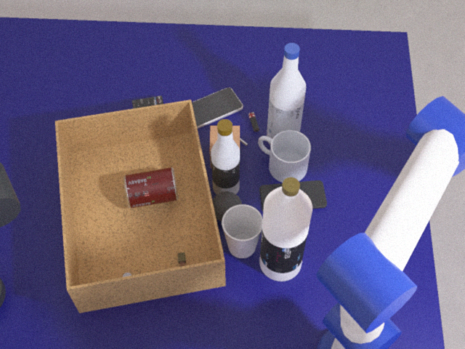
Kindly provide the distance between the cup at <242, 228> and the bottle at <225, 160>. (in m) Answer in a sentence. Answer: Going straight from the cup at <242, 228> to the bottle at <225, 160> covers 0.16 metres.
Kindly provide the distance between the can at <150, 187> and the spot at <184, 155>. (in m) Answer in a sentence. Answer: Going straight from the can at <150, 187> to the spot at <184, 155> covers 0.16 metres.
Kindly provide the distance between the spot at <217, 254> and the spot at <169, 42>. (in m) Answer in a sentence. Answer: Going straight from the spot at <217, 254> to the spot at <169, 42> covers 0.64 metres.
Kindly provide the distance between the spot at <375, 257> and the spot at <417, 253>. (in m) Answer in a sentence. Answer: Going straight from the spot at <375, 257> to the spot at <417, 253> covers 0.58 metres.
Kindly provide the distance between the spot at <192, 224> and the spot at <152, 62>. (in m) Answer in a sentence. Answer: Going straight from the spot at <192, 224> to the spot at <152, 62> covers 0.48 metres.
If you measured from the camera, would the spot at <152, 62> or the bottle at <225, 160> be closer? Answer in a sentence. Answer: Weighing the spot at <152, 62> against the bottle at <225, 160> for camera distance, the nearer is the bottle at <225, 160>.
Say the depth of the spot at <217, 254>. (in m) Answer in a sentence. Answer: Measured from the camera, the spot at <217, 254> is 1.38 metres away.
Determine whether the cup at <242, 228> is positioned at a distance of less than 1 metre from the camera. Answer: nope
